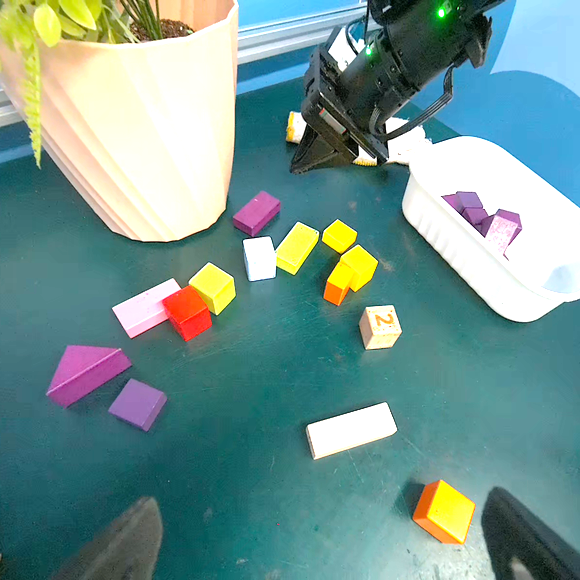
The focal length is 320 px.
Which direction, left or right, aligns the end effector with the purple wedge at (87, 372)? left
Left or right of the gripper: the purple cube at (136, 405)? left
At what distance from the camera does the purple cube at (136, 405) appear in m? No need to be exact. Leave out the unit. 0.25
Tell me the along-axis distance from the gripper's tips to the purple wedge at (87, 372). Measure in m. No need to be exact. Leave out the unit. 0.14
